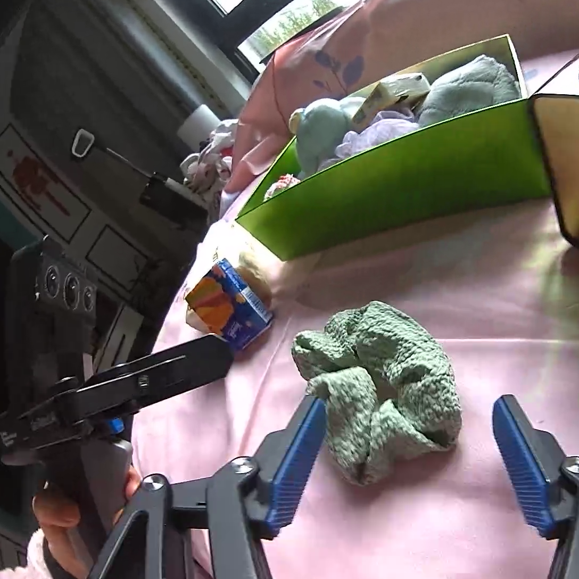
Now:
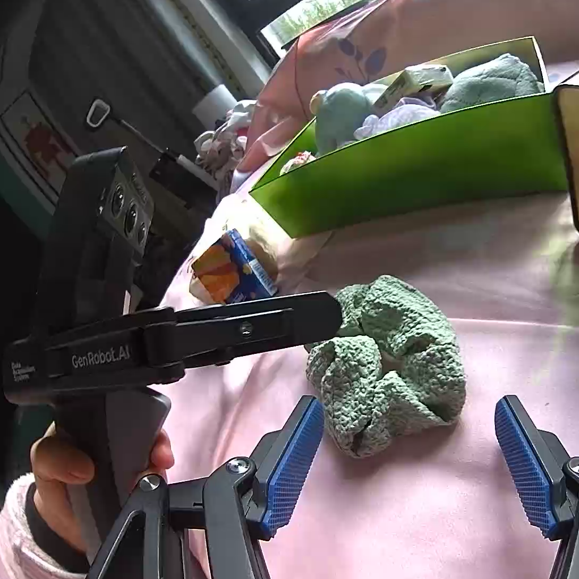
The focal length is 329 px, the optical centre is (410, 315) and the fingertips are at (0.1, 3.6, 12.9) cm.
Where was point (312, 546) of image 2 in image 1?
[324, 568]
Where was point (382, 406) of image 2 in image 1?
[379, 440]
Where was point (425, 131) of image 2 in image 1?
[405, 147]
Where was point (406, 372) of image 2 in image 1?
[403, 401]
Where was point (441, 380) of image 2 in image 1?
[436, 410]
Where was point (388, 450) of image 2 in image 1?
[389, 477]
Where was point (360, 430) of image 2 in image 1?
[361, 462]
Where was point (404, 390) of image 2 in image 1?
[400, 421]
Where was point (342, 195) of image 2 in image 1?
[328, 215]
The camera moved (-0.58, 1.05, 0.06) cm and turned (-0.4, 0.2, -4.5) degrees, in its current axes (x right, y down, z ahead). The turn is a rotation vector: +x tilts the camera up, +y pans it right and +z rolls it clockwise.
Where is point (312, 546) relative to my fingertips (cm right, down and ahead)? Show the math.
Same point in image 1: (324, 568)
Lens distortion: too large to triangulate
Depth ≈ 12.6 cm
Right of the camera ≈ -4.8 cm
Down from the camera ≈ 11.3 cm
Offset = (right, down, depth) - fingertips = (-4.8, 11.3, 12.6) - (0.1, 3.6, 12.9) = (-4.9, 7.7, -0.3) cm
Between the fingers? no
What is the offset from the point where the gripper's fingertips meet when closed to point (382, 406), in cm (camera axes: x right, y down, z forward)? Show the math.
Same point in image 1: (379, 440)
Lens distortion: too large to triangulate
Depth ≈ 13.2 cm
Right of the camera ≈ -1.2 cm
Down from the camera ≈ 3.8 cm
Offset = (right, down, depth) - fingertips = (-1.2, 3.8, 13.2) - (0.1, 3.6, 12.9) = (-1.3, 0.2, 0.3) cm
Between the fingers? yes
